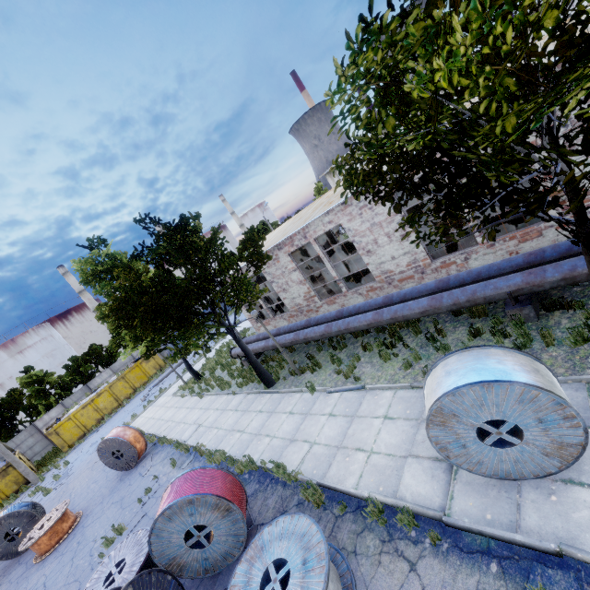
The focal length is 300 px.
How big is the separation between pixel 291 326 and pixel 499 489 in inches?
425

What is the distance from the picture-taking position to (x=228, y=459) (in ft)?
32.7

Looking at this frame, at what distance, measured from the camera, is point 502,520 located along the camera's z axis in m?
4.50

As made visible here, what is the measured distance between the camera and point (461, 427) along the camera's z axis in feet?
15.4

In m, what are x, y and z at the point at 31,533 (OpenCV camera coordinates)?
(-11.62, 10.52, 13.02)

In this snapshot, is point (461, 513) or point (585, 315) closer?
point (461, 513)

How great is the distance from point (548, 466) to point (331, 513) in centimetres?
411

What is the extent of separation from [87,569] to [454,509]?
1211 cm

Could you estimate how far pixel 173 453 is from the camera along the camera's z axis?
534 inches

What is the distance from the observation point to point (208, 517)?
253 inches

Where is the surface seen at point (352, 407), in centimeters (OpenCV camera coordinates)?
(173, 335, 884)

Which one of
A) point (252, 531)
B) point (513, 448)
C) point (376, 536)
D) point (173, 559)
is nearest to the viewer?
point (513, 448)

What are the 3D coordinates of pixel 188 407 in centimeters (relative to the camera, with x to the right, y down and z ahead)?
(-646, 679, 1789)

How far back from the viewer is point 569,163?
457 cm

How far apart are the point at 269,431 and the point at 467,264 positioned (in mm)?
9371

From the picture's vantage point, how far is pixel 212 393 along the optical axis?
16984 millimetres

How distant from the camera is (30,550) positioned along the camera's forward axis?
45.1 feet

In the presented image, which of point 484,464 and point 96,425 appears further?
point 96,425

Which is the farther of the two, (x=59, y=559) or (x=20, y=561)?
(x=20, y=561)

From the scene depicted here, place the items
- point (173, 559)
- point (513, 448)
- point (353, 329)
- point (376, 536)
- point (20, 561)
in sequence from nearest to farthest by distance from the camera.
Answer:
1. point (513, 448)
2. point (376, 536)
3. point (173, 559)
4. point (353, 329)
5. point (20, 561)

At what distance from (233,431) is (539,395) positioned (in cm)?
1061

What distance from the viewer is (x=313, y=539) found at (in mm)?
5059

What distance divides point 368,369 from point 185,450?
8.57m
